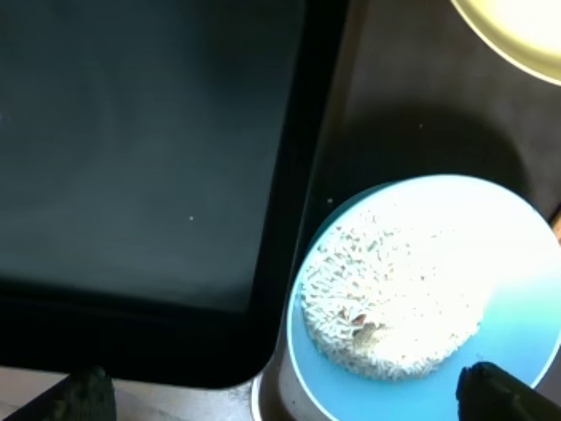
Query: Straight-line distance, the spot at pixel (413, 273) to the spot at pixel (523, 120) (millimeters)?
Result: 90mm
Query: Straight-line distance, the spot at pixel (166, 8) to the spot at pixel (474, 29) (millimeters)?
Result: 128mm
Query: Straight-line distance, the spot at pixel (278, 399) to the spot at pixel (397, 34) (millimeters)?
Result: 187mm
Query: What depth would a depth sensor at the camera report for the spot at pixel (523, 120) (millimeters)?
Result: 245mm
